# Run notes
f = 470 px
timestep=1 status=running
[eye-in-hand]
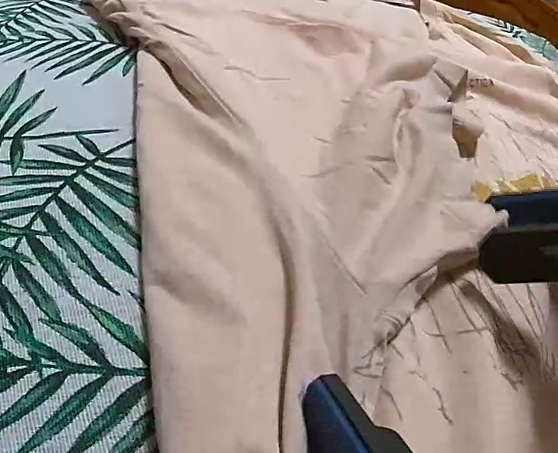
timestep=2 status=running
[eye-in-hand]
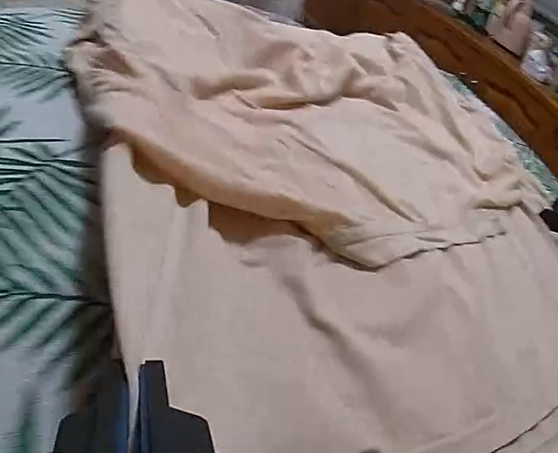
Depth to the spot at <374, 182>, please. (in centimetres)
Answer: 28.4
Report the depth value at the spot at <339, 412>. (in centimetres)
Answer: 17.2
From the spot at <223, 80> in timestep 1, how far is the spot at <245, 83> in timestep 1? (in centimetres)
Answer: 1.1
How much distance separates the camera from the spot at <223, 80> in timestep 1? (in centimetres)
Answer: 20.2
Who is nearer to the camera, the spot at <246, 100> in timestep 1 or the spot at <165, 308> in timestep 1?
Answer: spot at <165, 308> in timestep 1
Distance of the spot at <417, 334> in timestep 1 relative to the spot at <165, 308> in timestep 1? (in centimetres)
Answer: 7.8
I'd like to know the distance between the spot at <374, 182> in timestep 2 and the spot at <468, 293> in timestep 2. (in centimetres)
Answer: 8.6
